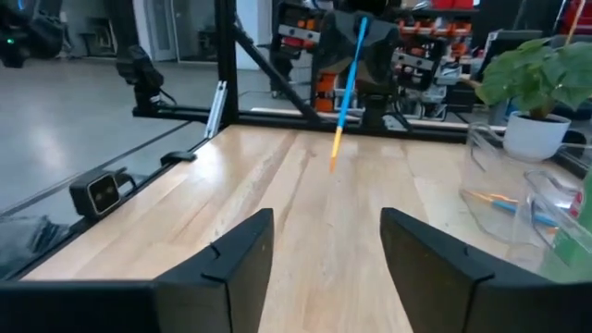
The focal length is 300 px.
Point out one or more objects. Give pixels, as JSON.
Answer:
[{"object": "brush", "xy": [349, 84]}]

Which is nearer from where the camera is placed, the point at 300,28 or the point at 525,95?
the point at 300,28

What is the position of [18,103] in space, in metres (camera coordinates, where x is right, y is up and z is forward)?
(-3.917, 0.918, 4.142)

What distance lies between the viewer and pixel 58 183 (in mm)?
2216

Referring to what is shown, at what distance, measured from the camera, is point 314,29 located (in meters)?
0.324

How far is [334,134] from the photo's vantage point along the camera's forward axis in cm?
72.3

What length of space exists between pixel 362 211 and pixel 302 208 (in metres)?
0.085

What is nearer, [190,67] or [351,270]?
[351,270]

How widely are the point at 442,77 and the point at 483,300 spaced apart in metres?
2.372

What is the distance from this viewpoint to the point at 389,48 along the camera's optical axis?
297 mm

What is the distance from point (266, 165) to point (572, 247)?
42.8 centimetres

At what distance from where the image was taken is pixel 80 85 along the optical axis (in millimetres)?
5223

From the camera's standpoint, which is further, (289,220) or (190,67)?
(190,67)

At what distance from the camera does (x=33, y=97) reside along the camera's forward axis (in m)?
4.406

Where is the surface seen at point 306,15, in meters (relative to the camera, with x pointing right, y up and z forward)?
(0.009, 0.166, 0.321)

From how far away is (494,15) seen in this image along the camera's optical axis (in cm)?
420.6

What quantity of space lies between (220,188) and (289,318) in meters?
0.259

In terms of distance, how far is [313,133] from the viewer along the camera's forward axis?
72.6 centimetres
